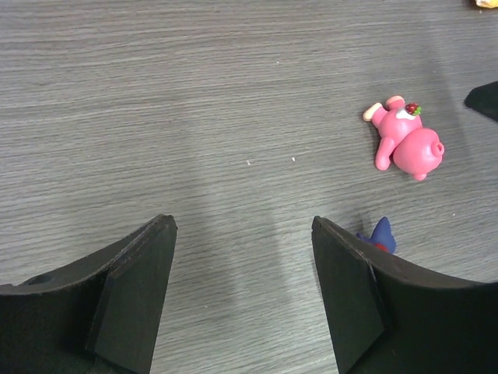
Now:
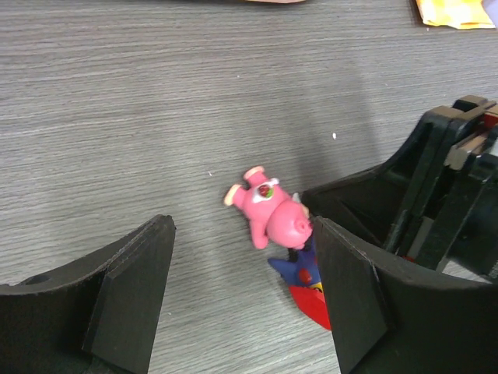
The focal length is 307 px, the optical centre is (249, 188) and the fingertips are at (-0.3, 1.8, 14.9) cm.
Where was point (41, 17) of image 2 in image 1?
[82, 3]
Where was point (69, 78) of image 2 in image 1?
[108, 63]
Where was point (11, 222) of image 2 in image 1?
[50, 207]
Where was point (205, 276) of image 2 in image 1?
[243, 269]
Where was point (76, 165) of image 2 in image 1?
[114, 151]
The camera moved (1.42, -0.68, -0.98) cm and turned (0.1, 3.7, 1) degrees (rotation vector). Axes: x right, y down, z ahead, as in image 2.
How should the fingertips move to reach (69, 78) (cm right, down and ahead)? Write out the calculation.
Same point in image 1: (108, 63)
Lens distortion: small
Corrected for the turn = (108, 63) rotated by (-0.1, -3.7, -1) degrees = (81, 62)
Disparity in y = 62 - 78 = -16 px
Pixels from centre = 62 - 188 = -126 px
Depth = (focal length · move down - pixels from centre · move ahead) / disparity = (307 · (-0.68) - (-126) · (-0.98)) / (-16) = (-208.76 - 123.48) / (-16) = -332.24 / (-16) = 20.8 cm
Right of the camera ≈ -12.4 cm
Down from the camera ≈ -7.6 cm
From the fingertips = (right, down, depth) - fingertips = (-12.4, -7.6, 20.8) - (-0.3, 1.8, 14.9) = (-12.1, -9.4, 5.9) cm
Between the fingers? no
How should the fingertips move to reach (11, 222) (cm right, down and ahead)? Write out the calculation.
Same point in image 1: (50, 207)
Lens distortion: small, but there's too little parallax to triangulate reliably
Depth by eye ≈ 19.1 cm
Right of the camera ≈ -15.1 cm
Down from the camera ≈ 2.1 cm
From the fingertips = (right, down, depth) - fingertips = (-15.1, 2.1, 19.1) - (-0.3, 1.8, 14.9) = (-14.8, 0.3, 4.2) cm
Between the fingers? no
